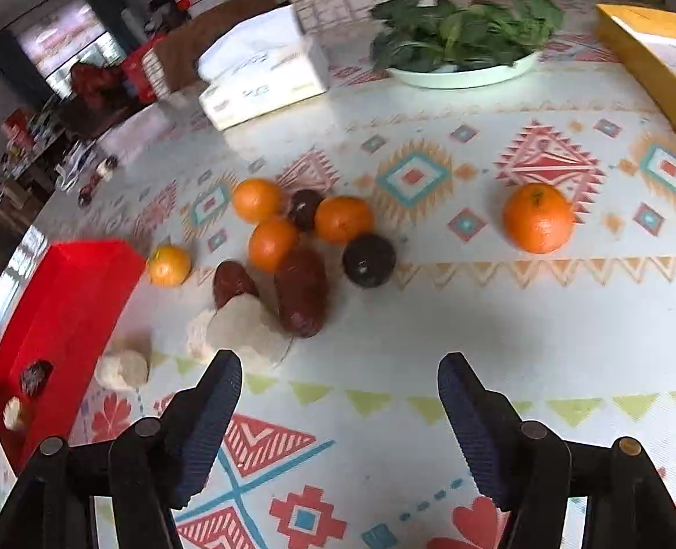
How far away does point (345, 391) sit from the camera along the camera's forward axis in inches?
6.36

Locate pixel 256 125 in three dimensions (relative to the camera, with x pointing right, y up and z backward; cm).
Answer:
(-9.2, 16.7, -36.9)

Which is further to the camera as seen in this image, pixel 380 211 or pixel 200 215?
pixel 200 215

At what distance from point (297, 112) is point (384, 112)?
10.7 centimetres

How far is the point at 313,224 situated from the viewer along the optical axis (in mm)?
213

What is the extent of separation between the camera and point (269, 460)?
0.504 feet

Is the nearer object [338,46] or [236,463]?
[236,463]

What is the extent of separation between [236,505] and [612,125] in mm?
336

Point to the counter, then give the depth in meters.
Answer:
(460, 327), 0.158 meters

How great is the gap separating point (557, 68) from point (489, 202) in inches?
7.67

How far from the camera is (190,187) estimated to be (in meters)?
0.341

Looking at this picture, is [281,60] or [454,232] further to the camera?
[281,60]

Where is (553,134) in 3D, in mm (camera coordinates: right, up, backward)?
(150, 96, -201)

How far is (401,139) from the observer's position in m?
0.255

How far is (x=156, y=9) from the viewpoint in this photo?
6.503 ft

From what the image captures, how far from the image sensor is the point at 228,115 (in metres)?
0.370

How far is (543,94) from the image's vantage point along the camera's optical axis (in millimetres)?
228

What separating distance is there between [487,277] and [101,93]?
388.4cm

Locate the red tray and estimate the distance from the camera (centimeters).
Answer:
(71, 292), 32.7 centimeters
